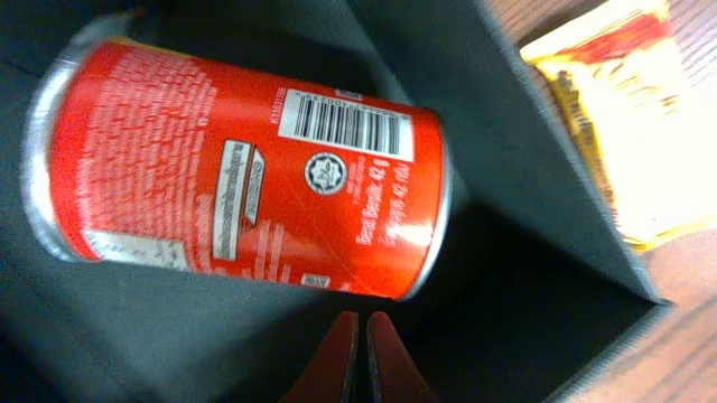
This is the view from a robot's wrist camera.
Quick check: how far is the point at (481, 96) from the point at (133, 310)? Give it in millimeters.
It's about 157 mm.
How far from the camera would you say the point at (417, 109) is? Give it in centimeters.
About 10.9 cm.
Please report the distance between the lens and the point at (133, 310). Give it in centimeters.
14.9 cm, roughly.
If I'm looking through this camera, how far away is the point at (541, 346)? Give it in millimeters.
Maybe 114 mm.
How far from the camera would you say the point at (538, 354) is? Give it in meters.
Looks like 0.113 m.
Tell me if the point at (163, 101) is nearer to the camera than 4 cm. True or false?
False
